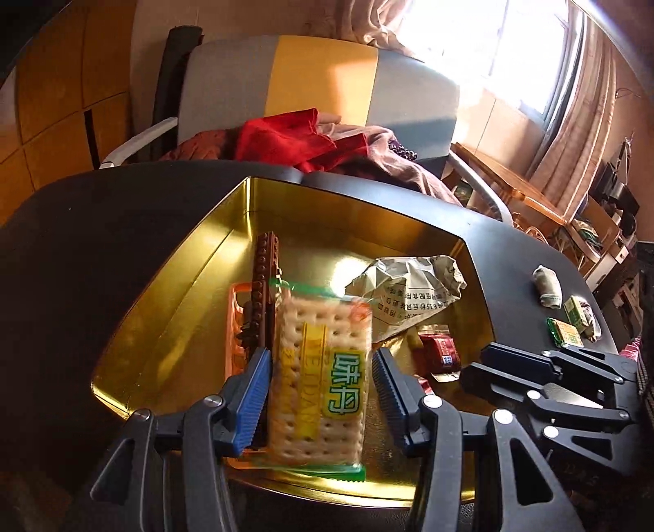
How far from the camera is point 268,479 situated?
127 millimetres

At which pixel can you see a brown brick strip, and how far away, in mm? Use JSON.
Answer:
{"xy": [266, 287], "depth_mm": 166}

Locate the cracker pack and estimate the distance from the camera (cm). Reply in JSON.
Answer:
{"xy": [321, 381], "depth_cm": 10.9}

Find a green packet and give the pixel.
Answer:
(566, 334)

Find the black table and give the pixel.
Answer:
(102, 246)

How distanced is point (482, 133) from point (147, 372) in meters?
1.636

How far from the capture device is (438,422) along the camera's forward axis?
0.211ft

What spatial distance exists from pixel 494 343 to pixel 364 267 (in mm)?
168

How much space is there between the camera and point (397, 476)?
139mm

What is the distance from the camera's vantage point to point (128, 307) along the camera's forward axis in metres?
0.197

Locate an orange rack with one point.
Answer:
(239, 323)

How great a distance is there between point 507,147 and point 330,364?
168.4 centimetres

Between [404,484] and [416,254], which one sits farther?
[416,254]

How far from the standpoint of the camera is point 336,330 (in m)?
0.122

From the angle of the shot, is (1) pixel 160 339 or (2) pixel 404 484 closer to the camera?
(2) pixel 404 484

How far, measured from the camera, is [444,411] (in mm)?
69

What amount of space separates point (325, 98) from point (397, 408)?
0.968m

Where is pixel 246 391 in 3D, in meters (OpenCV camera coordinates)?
(-0.028, 0.038, 0.083)

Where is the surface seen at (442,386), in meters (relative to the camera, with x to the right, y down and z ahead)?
(0.105, 0.088, 0.187)

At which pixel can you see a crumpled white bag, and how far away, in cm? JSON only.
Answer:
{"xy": [409, 287], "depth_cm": 16.3}

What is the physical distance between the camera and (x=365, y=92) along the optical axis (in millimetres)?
710

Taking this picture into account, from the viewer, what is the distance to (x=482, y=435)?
0.060 m

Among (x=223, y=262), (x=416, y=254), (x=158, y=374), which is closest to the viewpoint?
(x=158, y=374)
